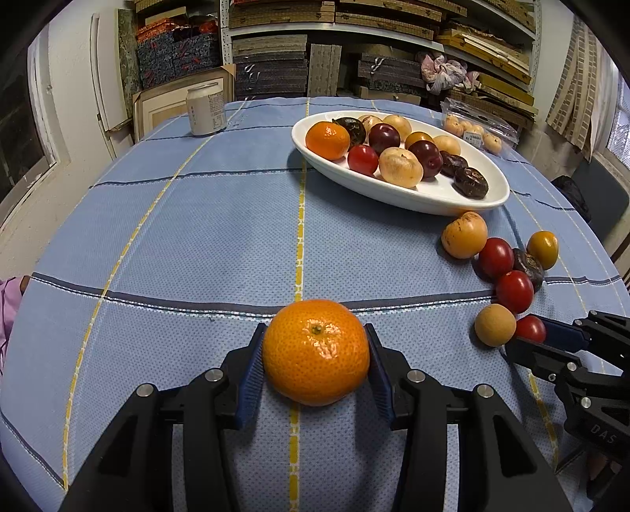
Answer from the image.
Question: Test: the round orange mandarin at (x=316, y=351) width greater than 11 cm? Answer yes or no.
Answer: no

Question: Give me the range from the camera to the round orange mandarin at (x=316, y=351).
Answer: about 0.085 m

